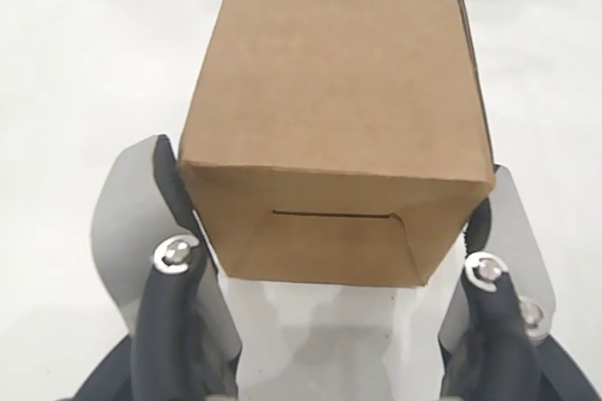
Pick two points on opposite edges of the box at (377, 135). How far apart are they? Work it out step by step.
Real size: about 7.7 cm
Edges: (182, 131), (490, 138)
Apparent size = sqrt((490 - 182)^2 + (138 - 131)^2) = 308 px
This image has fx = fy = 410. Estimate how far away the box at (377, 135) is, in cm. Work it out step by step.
Depth = focal length * real size / apparent size = 410 * 7.7 / 308 = 10.2 cm
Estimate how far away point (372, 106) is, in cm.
10.6
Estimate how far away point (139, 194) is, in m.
0.088
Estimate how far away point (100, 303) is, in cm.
15.5
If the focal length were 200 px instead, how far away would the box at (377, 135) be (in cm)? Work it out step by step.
Depth = focal length * real size / apparent size = 200 * 7.7 / 308 = 5.0 cm
